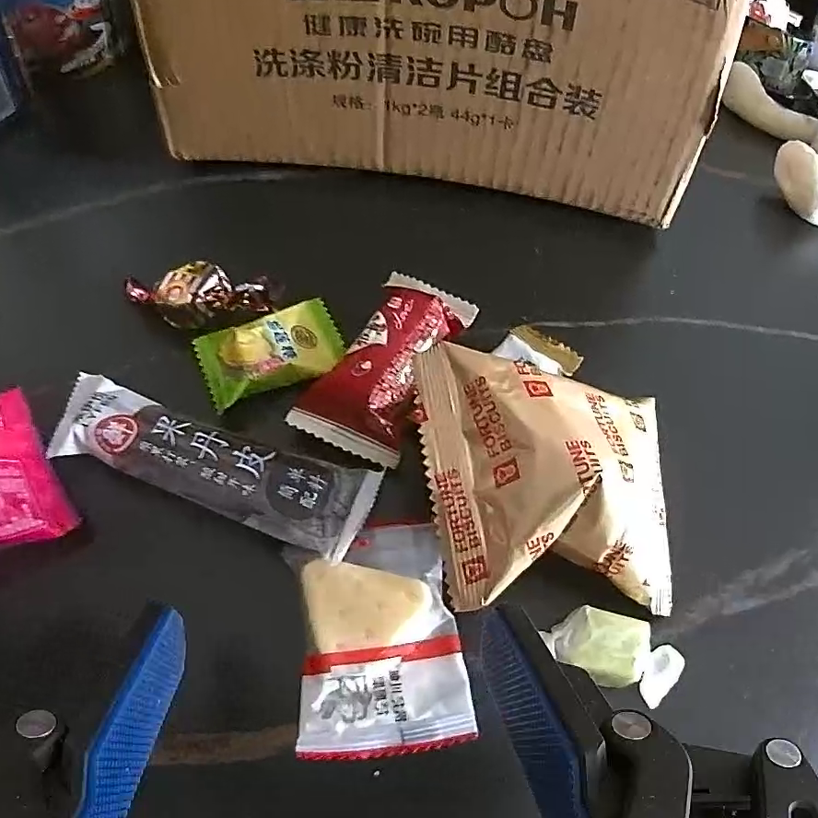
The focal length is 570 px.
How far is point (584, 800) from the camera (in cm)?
6.4
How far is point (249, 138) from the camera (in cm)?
22.3
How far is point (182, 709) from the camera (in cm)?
13.8
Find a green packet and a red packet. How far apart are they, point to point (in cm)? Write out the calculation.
Green packet: pixel (290, 344), depth ≈ 17.8 cm
Red packet: pixel (357, 407), depth ≈ 16.1 cm
Difference across the image ≈ 3.0 cm
Depth difference = 17.8 - 16.1 = 1.7 cm
Distance = sqrt(difference across the image^2 + depth difference^2) = sqrt(3.0^2 + 1.7^2) = 3.4 cm
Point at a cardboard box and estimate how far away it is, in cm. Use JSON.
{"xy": [526, 20], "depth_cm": 14.6}
